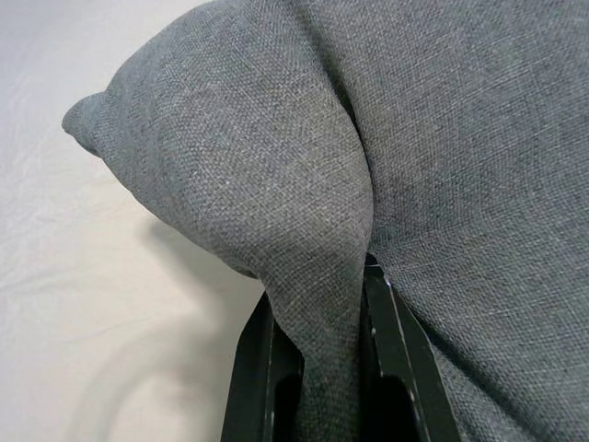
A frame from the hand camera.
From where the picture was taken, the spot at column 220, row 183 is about 0.070 meters away.
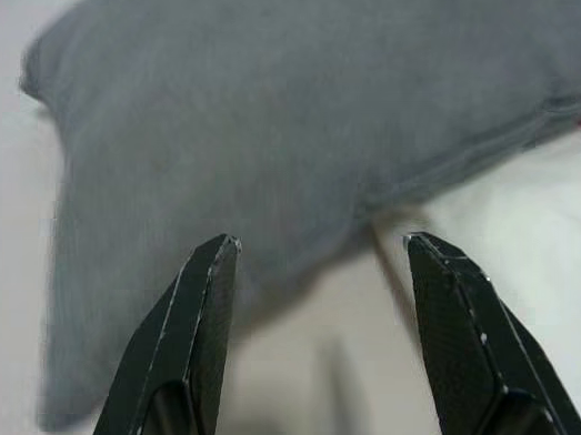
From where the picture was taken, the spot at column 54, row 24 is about 0.259 meters away.
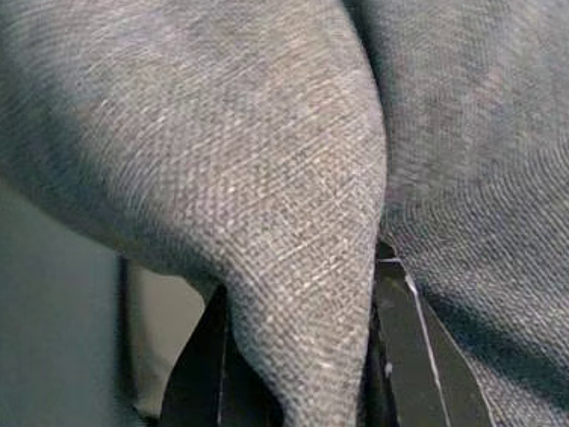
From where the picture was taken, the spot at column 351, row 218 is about 0.079 meters away.
